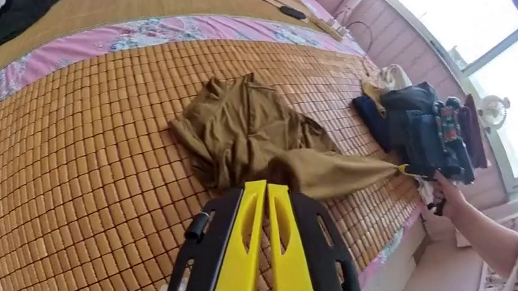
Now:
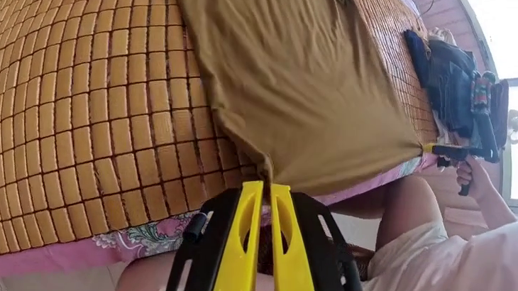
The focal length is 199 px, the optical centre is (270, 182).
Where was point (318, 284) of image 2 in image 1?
on the gripper
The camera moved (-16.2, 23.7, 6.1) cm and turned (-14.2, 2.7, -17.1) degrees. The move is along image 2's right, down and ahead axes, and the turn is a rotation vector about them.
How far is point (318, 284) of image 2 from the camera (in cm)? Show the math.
In image 1: it moves with the camera, so can't triangulate
Depth by eye ~ 6.6 cm
